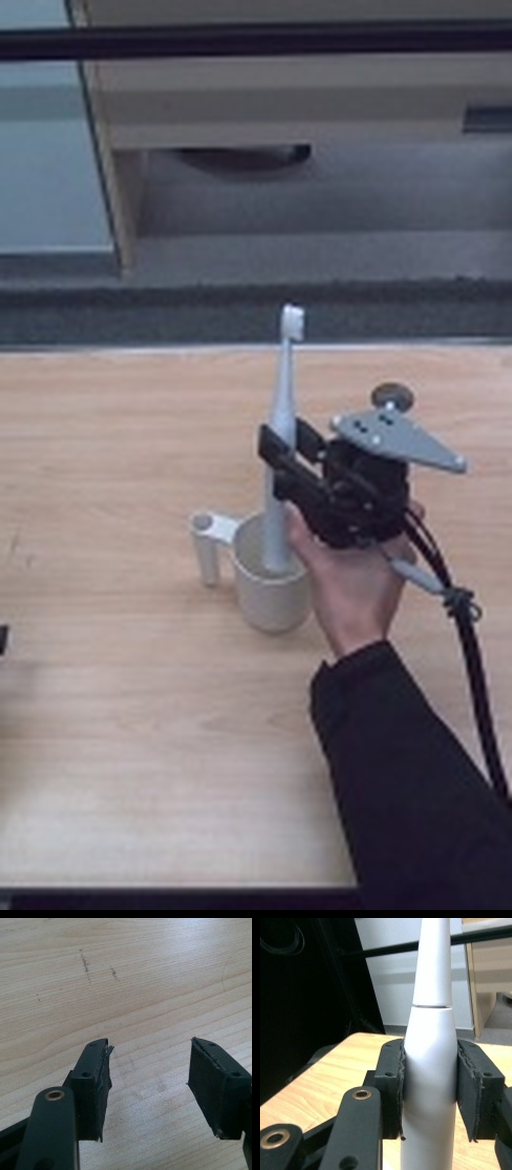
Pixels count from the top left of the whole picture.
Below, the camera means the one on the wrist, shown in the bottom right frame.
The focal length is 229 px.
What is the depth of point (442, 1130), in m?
0.098
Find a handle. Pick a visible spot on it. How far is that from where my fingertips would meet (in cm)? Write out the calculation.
Where the fingertips would meet: at (426, 1061), depth ≈ 11.2 cm
Handle: at (428, 1075), depth ≈ 9.2 cm
Forward = object depth − fingertip depth = 9.2 − 11.2 = -2.0 cm
Right of the fingertips ≈ -0.1 cm
Down from the fingertips ≈ 0.4 cm
Distance = √(forward² + right² + down²) = √((-2.0)² + (-0.1)² + 0.4²) = 2.0 cm
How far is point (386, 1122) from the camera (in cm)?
7.9
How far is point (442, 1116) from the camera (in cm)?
9.6
